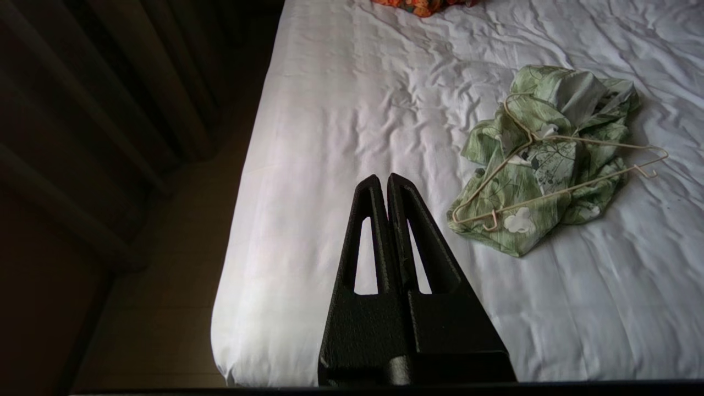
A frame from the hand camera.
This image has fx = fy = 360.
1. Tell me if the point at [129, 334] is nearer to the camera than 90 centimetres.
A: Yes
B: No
B
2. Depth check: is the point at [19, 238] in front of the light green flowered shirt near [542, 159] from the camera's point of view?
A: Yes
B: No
B
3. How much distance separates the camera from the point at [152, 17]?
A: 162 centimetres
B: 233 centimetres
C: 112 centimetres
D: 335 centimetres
C
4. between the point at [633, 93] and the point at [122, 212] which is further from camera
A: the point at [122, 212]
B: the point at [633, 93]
A
